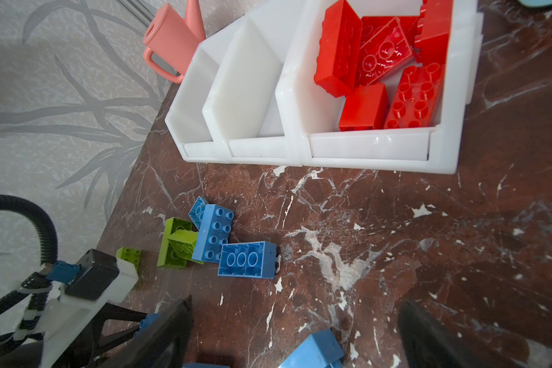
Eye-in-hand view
**Using a camera frame where z increases straight out from the lens, is the z value of the blue studded plastic brick located at <217, 216> smaller than that of the red lego located at <342, 25>?
A. yes
B. no**
B.

**Reading the image from left to right, which do you come to first, the red lego located at <342, 25> or the blue studded plastic brick located at <217, 216>?
A. the red lego
B. the blue studded plastic brick**
B.

**If I want to set a napkin beside the red lego located at <342, 25> on the side facing the blue studded plastic brick located at <217, 216>, which side of the red lego located at <342, 25> is that in the image, left or right?
A. left
B. right**
A.

